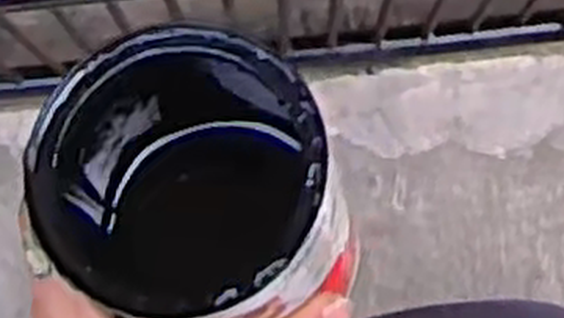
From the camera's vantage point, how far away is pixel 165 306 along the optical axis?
0.375 meters

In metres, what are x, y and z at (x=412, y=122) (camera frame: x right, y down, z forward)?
(0.197, -0.054, 1.791)

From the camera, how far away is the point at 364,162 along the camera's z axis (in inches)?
68.90

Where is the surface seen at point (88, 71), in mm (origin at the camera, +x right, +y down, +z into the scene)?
(-66, -30, 393)

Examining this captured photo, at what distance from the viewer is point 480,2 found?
1.488 meters

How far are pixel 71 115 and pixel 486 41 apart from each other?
4.099 feet

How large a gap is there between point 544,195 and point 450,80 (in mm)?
240

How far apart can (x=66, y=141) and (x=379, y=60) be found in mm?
1236

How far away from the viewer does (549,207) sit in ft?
6.006

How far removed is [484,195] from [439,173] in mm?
80

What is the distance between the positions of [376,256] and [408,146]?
0.605 ft

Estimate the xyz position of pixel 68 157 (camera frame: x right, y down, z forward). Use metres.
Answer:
(-0.072, -0.001, 0.392)

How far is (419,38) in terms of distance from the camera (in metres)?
1.569

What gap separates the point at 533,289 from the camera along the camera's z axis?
1.867 m

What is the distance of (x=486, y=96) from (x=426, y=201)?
0.620ft

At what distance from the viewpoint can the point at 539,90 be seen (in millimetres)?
1760

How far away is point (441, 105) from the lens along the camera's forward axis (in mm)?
1774

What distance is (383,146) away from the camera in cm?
180.8
